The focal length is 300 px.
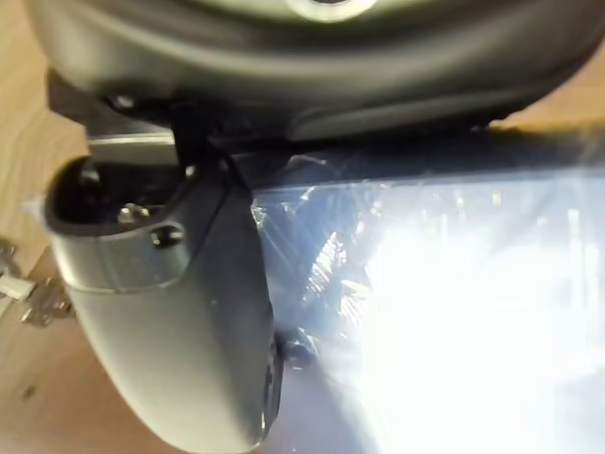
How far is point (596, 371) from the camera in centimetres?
7.6

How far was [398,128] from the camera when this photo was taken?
0.061m

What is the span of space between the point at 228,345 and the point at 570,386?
0.309ft

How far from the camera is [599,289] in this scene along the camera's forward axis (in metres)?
0.066

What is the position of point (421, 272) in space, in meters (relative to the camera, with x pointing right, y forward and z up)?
(0.030, 0.075, -0.011)

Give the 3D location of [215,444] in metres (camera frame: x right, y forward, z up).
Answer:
(-0.022, 0.074, -0.054)

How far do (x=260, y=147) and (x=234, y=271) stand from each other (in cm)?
2.9

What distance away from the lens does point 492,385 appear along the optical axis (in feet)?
0.289

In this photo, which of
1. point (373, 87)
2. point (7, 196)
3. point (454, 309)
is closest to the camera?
point (373, 87)

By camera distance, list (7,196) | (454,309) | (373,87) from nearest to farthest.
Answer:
(373,87) < (454,309) < (7,196)

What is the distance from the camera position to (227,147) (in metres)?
0.069

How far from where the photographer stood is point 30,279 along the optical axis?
22.6cm

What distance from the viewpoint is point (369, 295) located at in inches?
3.21

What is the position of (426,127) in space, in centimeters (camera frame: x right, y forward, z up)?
(2.5, 6.1, 2.0)

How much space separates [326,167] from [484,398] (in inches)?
3.45

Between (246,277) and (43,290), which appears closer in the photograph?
(246,277)

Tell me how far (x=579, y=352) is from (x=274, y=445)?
108mm

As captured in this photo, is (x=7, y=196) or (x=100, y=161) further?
(x=7, y=196)

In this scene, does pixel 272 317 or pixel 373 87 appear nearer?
pixel 373 87

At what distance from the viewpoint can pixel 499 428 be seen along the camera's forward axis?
9.6cm

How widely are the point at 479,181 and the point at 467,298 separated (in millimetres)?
31

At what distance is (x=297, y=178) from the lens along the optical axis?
71 millimetres
